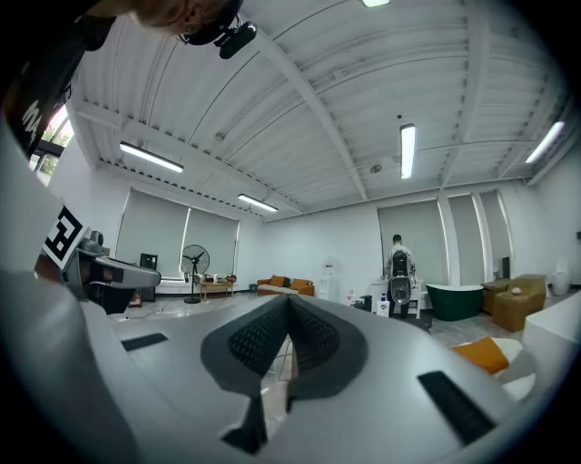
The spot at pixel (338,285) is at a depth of 312 centimetres.
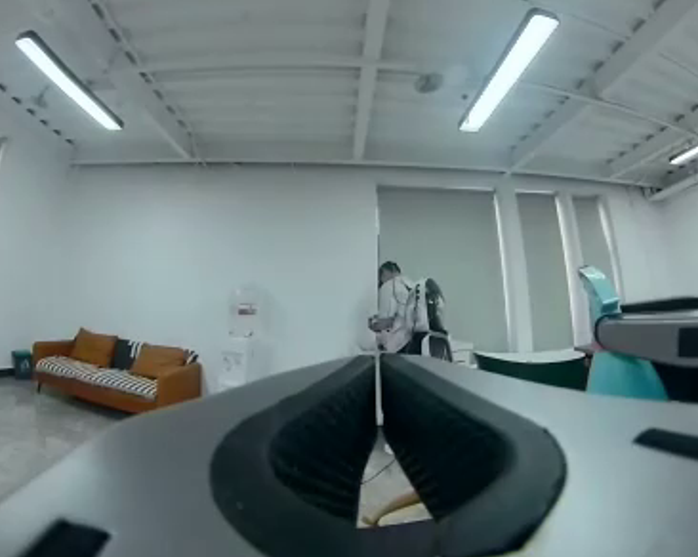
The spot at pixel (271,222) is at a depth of 283 centimetres.
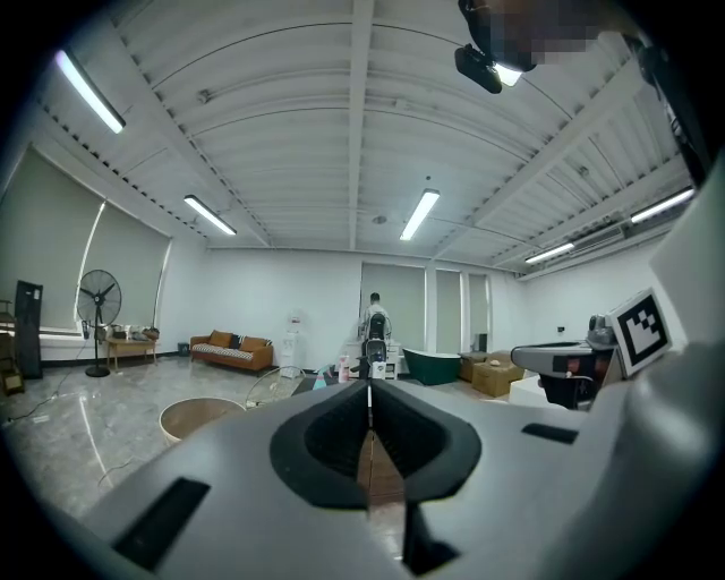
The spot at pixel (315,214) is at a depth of 256 centimetres.
